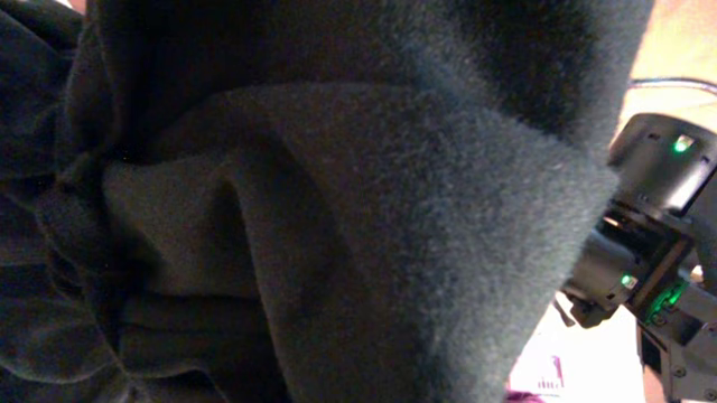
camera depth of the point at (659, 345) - 21 cm
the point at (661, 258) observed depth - 22 cm
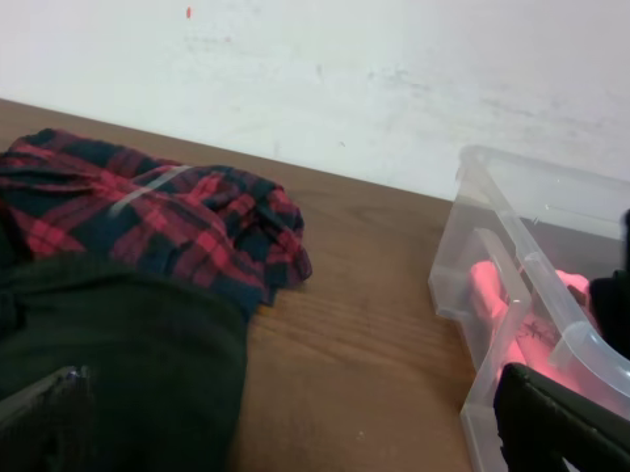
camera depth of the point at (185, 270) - 29 cm
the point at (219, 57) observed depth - 54 cm
